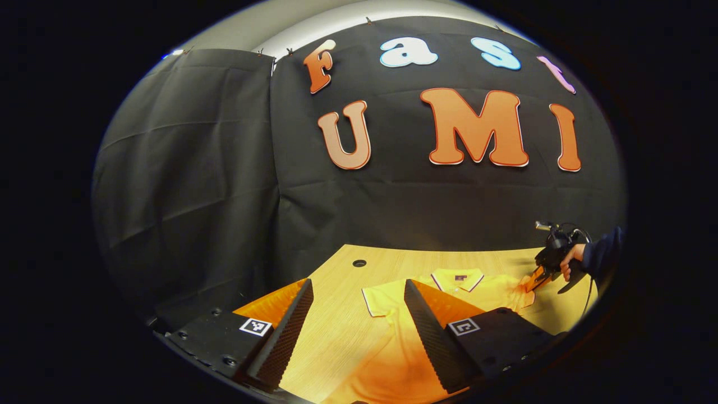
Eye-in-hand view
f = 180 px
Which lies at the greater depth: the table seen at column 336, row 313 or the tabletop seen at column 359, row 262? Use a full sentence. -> Comparing how far the table seen at column 336, row 313 and the tabletop seen at column 359, row 262 are from the camera, the farther is the tabletop.
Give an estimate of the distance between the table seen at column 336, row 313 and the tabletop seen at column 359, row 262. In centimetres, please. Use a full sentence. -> The estimated distance from the tabletop seen at column 359, row 262 to the table seen at column 336, row 313 is 29.2 cm.
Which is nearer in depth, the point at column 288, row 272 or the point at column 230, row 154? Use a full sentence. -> Of the point at column 288, row 272 and the point at column 230, row 154, the one in front from the camera's view is the point at column 230, row 154.
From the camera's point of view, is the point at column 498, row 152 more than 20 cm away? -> Yes.
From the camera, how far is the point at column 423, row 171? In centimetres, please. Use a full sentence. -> The point at column 423, row 171 sits 60.5 cm from the camera.
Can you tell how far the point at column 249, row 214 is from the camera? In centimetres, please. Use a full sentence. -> The image puts the point at column 249, row 214 at a depth of 67.8 cm.
